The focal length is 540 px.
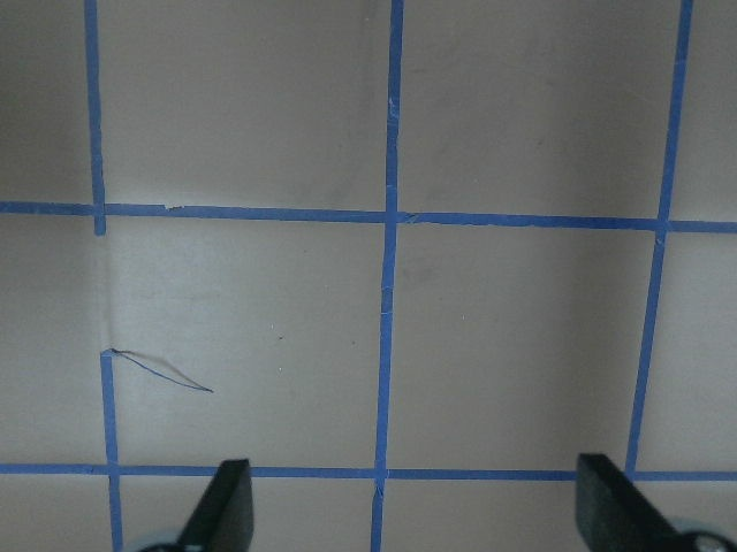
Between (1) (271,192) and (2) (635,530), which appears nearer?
(2) (635,530)

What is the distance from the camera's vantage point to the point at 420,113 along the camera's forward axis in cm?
44.5

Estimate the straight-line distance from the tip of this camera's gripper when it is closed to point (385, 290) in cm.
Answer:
31.4

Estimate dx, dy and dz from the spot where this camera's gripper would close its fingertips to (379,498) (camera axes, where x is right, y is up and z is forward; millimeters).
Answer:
(-4, -154, 348)

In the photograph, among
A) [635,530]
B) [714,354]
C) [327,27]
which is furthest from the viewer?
[714,354]

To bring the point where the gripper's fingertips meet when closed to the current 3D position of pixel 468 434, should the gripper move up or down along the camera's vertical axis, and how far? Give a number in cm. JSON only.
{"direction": "down", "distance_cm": 9.0}

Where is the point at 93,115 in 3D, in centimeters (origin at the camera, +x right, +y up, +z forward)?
(-22.6, 13.1, 43.6)

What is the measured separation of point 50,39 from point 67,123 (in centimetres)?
6.6

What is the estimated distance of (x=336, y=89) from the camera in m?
0.439

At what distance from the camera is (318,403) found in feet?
1.601

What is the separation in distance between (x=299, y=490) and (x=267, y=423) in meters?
0.073

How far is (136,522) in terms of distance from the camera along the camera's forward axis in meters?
0.503

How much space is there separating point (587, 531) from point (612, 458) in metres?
0.423

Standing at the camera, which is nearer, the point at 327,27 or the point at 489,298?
the point at 327,27

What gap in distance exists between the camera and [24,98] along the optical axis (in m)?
0.432

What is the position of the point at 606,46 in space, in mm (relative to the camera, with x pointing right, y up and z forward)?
(194, 190, 440)

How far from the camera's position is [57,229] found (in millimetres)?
452

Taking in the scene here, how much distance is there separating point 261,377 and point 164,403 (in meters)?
0.092

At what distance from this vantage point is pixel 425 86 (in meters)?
0.441

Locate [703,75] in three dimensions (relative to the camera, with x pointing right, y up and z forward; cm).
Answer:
(27.9, 16.9, 44.7)

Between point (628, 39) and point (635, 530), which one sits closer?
point (635, 530)

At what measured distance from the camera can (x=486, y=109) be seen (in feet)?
1.464

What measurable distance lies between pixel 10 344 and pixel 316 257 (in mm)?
280

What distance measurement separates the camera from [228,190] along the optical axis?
1.479 ft

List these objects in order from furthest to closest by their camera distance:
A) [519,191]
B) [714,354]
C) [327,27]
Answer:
[714,354], [519,191], [327,27]

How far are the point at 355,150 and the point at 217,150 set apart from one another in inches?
4.51

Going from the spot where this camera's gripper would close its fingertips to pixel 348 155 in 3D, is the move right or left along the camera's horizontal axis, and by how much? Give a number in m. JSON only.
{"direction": "left", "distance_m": 0.031}
